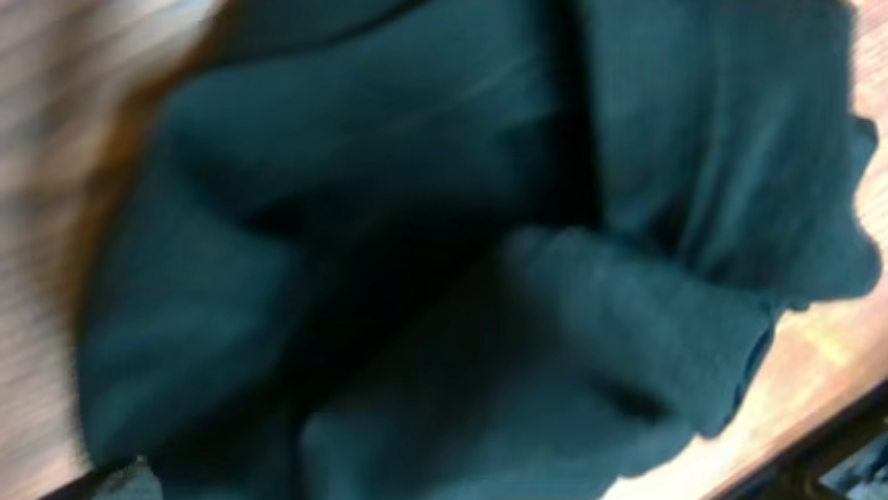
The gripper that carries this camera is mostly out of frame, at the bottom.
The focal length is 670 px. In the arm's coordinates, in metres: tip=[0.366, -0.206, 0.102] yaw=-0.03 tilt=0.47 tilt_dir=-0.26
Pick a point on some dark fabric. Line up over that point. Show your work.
Dark fabric: pixel (488, 213)
Going straight down, the gripper lands at: (284, 198)
Offset right in the image ≈ 0.056 m
Offset up in the image ≈ -0.014 m
Image right, in the arm's axes = (cos(yaw), sin(yaw)) = (cos(-0.03), sin(-0.03)) = (1.000, -0.030)
Image up, in the arm's axes = (-sin(yaw), cos(yaw)) = (0.030, 1.000)
Move = offset right × image right + offset up × image up = 0.056 × (1.000, -0.030) + (-0.014) × (0.030, 1.000) = (0.056, -0.016) m
Target = tip + move = (0.366, -0.206) + (0.056, -0.016) = (0.422, -0.222) m
Distance to move = √(0.056² + (-0.016)²) = 0.058 m
Lined up to begin with (within 0.02 m)? 0.058 ≥ 0.02, so no
